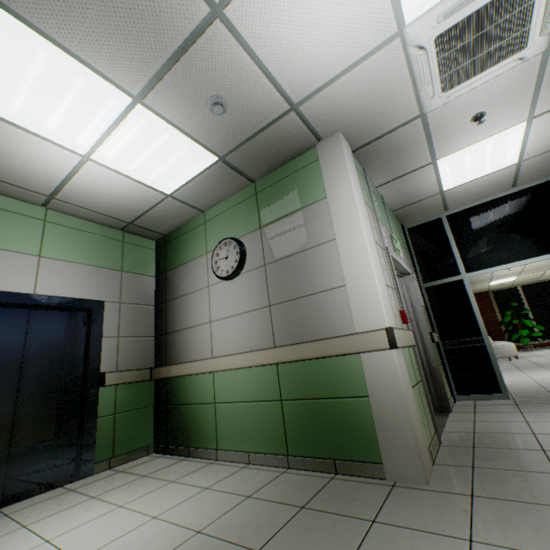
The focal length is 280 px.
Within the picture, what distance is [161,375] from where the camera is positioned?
13.1 ft

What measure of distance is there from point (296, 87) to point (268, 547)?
3.35 m

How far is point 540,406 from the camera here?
3627mm

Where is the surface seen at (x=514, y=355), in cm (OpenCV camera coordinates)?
(870, 292, 999)

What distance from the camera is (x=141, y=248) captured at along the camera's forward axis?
15.1 ft

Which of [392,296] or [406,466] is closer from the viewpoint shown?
[406,466]

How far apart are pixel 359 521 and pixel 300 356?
4.28 ft

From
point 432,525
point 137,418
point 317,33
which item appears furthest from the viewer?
point 137,418

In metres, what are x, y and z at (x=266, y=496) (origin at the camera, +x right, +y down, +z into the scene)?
(-0.06, 1.74, 2.16)

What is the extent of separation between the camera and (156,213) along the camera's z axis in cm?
407

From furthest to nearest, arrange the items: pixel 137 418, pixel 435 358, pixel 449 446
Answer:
pixel 435 358, pixel 137 418, pixel 449 446

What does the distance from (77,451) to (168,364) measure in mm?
1344

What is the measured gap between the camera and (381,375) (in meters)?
2.32

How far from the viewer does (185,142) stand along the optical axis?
9.48ft

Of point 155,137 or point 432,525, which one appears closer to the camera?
point 432,525

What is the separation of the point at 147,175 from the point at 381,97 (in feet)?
8.84

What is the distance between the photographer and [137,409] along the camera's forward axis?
3.87m

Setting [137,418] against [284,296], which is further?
[137,418]

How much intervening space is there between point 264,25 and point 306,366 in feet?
9.36

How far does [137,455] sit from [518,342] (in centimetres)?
1781

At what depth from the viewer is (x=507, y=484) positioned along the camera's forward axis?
188 centimetres

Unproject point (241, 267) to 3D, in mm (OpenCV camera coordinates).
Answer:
(-419, -92, 3480)

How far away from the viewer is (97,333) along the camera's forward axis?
3.69m
